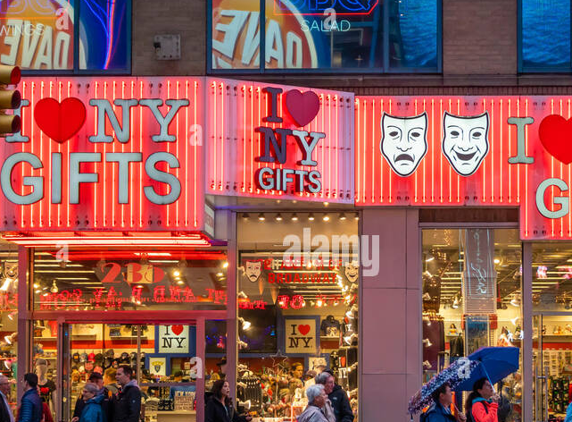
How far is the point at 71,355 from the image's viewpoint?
16344mm

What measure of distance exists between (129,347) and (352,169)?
14.3ft

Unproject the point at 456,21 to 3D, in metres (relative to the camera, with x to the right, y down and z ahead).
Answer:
(2.59, -2.85, 16.24)

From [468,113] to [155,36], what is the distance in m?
4.83

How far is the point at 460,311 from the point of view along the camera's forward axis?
15.9m

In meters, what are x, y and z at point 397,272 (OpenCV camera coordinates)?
(1.67, 0.92, 15.83)

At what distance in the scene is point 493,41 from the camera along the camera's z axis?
16208 millimetres

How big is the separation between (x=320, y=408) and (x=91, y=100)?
5.17 metres

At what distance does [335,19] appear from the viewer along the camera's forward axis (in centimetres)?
1640

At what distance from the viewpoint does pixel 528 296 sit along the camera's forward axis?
52.0 ft

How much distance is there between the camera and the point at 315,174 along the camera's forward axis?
1535 centimetres

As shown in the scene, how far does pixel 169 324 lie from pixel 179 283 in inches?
25.0

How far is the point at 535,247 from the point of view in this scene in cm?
1595

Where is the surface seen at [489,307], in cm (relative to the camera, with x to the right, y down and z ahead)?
(307, 145, 1587)

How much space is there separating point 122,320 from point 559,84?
7.52 metres

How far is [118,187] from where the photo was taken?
1430 cm

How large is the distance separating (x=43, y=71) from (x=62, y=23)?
794 millimetres

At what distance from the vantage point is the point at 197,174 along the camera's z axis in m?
14.3
